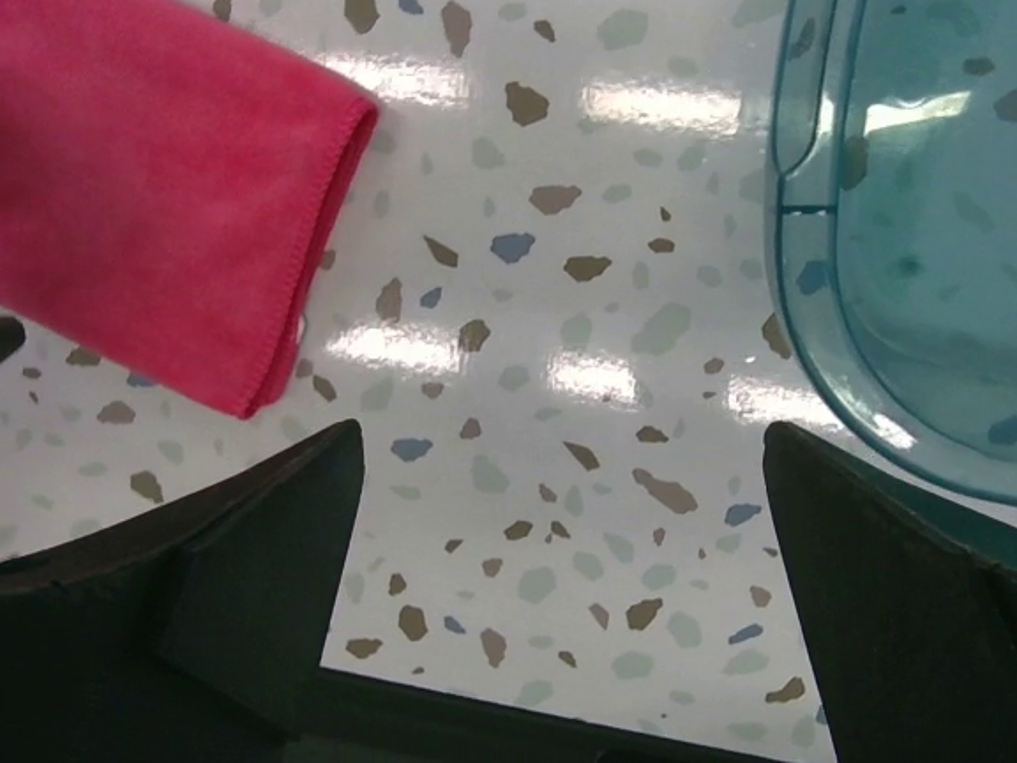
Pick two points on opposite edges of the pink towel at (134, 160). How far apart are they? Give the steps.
Physical span: about 15.4 cm
Endpoints: (55, 330), (203, 13)
Span in pixels = sqrt((203 - 55)^2 + (330 - 13)^2) = 350 px
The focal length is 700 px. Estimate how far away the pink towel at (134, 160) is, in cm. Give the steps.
Distance from the camera = focal length * physical span / span in pixels = 700 * 15.4 / 350 = 30.8 cm
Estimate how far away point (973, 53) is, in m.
0.249
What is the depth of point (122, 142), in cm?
28.8
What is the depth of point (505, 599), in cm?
32.3
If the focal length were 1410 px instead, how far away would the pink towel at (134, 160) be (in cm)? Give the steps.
Distance from the camera = focal length * physical span / span in pixels = 1410 * 15.4 / 350 = 62.0 cm
